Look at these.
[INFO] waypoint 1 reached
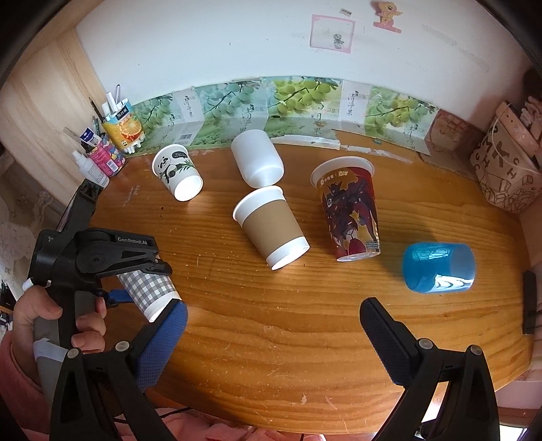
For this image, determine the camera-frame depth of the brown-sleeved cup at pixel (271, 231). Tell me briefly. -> It's 23cm away.
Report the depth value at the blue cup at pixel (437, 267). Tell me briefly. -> Somewhere near 20cm.
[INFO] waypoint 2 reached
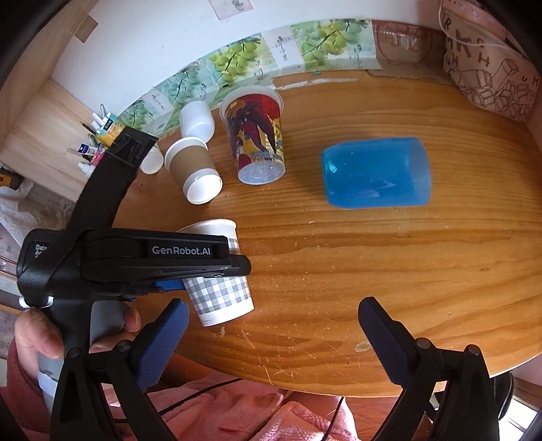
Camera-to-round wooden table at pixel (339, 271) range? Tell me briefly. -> I'd estimate 20cm.
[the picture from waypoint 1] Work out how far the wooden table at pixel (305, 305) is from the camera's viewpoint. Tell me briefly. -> Approximately 25cm.
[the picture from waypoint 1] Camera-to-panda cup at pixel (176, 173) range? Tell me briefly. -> Depth: 29cm.
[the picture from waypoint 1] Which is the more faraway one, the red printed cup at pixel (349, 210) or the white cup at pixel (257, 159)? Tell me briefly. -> The white cup, I'd say.
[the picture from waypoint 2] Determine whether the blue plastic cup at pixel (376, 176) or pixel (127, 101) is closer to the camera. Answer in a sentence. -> The closer one is the blue plastic cup at pixel (376, 176).
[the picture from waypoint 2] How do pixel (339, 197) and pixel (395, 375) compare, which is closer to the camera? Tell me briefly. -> Pixel (395, 375), it seems.
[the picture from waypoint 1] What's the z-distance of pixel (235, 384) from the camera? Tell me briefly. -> I'd say 21cm.
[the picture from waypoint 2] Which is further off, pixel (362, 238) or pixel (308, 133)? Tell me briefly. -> Pixel (308, 133) is further away.
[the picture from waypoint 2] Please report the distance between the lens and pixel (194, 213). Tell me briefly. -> It's roughly 29cm from the lens.
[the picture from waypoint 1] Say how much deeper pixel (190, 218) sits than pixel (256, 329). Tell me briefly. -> Looks like 8cm.
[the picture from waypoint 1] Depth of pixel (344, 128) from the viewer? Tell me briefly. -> It's roughly 38cm from the lens.
